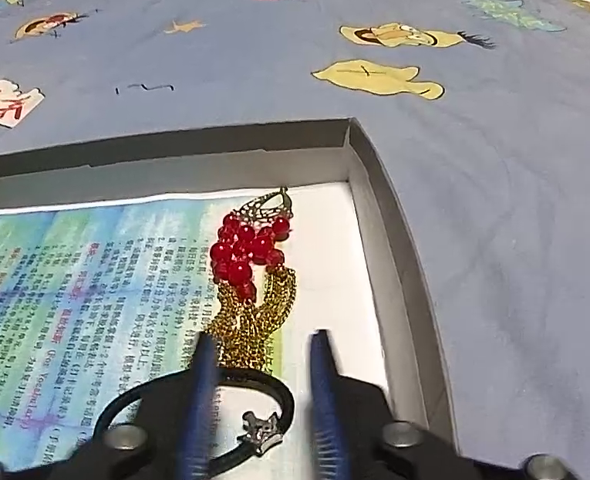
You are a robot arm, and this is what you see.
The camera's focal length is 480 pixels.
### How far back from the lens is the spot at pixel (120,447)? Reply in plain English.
The depth of the spot at pixel (120,447) is 7.3 centimetres.

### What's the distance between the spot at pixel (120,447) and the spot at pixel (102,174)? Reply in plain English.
In the real scene, the spot at pixel (120,447) and the spot at pixel (102,174) are separated by 18.1 centimetres, point to point.

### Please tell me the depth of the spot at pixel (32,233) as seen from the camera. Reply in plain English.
The spot at pixel (32,233) sits 21.6 centimetres from the camera.

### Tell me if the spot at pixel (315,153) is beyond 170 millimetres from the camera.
yes

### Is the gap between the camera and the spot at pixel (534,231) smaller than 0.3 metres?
yes

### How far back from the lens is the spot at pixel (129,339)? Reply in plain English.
Along the camera's viewing axis, the spot at pixel (129,339) is 16.4 centimetres out.

